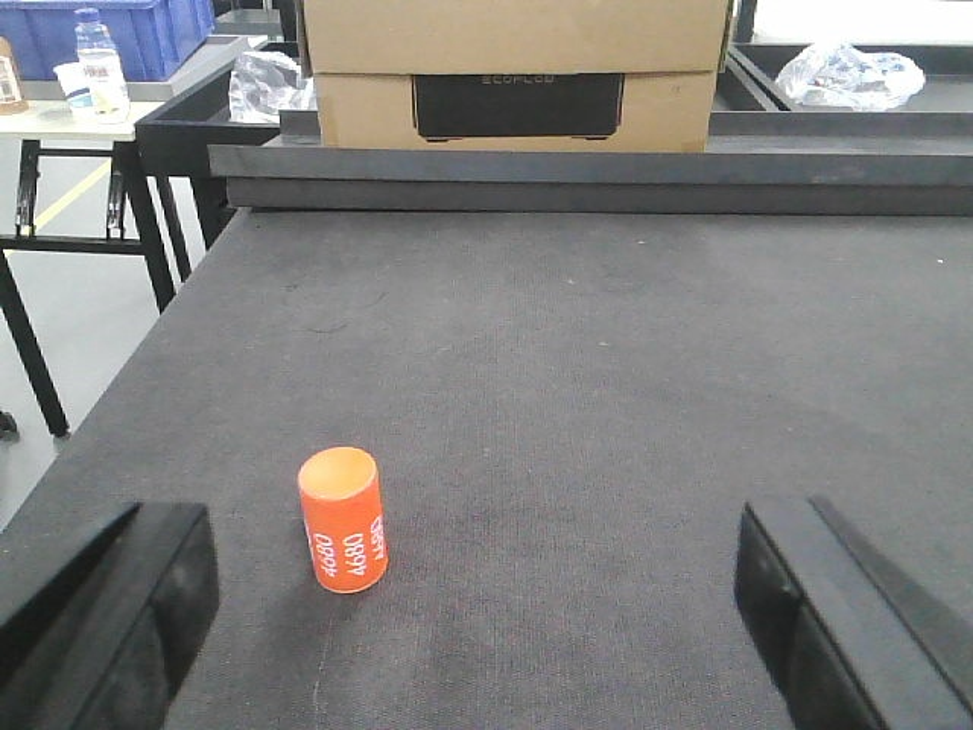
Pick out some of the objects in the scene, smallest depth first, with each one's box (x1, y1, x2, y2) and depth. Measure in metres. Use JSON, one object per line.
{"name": "orange cylindrical container", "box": [298, 447, 388, 593], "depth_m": 0.424}
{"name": "cardboard box", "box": [304, 0, 731, 75], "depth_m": 0.840}
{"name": "cardboard box", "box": [316, 71, 716, 152], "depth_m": 0.886}
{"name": "clear plastic bottle", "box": [74, 8, 129, 123], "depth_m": 1.301}
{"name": "paper cup", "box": [53, 62, 94, 119], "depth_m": 1.382}
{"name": "clear plastic bag", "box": [228, 52, 316, 123], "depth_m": 1.387}
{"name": "clear plastic bag", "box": [777, 44, 926, 111], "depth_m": 1.545}

